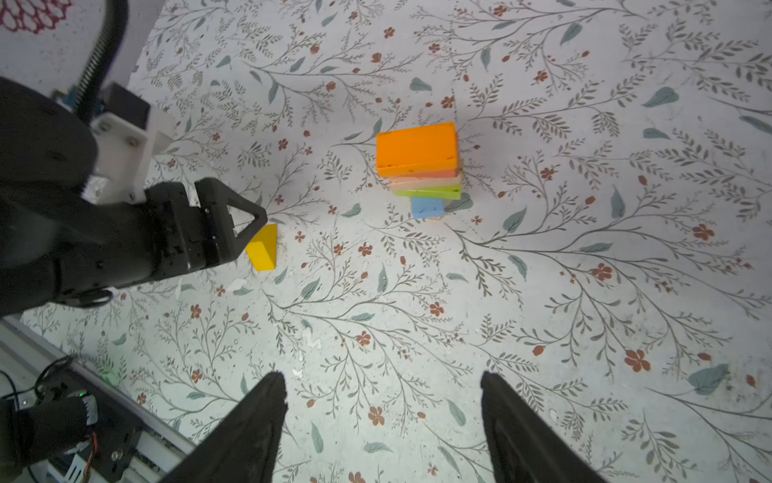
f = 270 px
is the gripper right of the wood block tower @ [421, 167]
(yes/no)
no
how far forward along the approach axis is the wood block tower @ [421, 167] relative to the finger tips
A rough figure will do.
~5 inches
